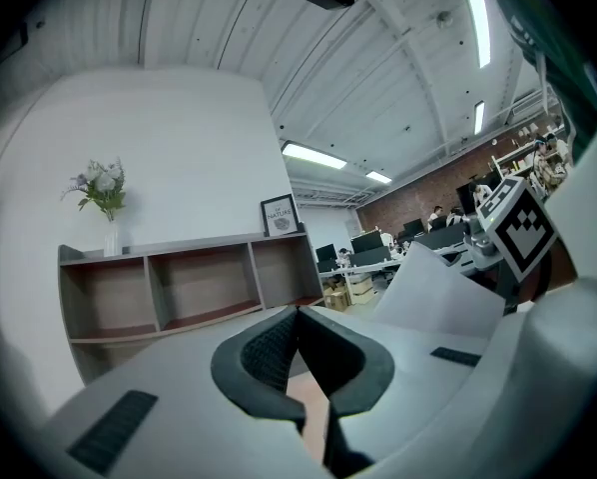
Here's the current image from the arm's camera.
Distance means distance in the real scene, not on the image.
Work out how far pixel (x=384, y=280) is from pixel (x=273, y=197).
4.30m

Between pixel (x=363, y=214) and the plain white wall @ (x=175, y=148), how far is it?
5.89m

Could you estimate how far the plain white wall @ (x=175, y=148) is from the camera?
0.51m

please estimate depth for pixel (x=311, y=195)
4.25m

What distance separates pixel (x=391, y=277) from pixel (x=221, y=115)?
4.85m

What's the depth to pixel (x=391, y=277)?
3.89m

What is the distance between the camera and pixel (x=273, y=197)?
0.75m

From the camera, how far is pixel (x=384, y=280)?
3.89m

